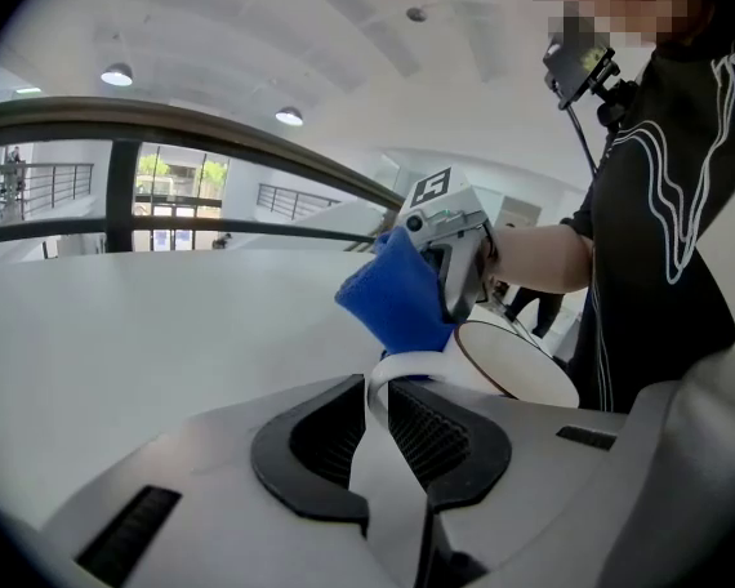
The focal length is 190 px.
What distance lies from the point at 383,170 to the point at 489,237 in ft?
16.396

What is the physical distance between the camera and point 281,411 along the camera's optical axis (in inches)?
2.67

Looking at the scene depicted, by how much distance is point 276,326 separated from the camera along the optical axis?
0.215 meters

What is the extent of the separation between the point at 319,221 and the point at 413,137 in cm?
232.4

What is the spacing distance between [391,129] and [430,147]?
0.902m

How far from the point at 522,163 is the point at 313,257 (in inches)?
127.31

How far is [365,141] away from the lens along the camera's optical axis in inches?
129.49

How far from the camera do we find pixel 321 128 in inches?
147.98

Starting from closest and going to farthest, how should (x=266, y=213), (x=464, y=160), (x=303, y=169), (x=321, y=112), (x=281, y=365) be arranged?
1. (x=281, y=365)
2. (x=303, y=169)
3. (x=464, y=160)
4. (x=321, y=112)
5. (x=266, y=213)

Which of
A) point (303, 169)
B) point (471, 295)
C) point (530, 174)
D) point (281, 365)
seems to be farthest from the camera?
point (530, 174)

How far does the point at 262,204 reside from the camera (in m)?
5.531

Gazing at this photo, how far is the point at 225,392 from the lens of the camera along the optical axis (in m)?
0.127

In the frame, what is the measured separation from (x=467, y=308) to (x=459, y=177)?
0.146m

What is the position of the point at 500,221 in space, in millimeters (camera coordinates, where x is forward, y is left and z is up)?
(3950, -3218, 1726)

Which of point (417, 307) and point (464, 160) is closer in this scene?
point (417, 307)

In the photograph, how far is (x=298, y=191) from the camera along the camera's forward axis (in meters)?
4.840

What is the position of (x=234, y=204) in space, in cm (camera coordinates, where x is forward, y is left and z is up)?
(491.8, 407.0, 266.0)

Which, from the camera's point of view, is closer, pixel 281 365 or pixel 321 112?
pixel 281 365

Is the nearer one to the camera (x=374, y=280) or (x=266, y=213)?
(x=374, y=280)

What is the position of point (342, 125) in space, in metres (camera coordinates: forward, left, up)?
(3.446, 0.583, 3.720)

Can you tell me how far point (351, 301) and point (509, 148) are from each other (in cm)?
346.8

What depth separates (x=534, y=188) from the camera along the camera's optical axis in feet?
9.715

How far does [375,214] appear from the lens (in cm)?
329.2
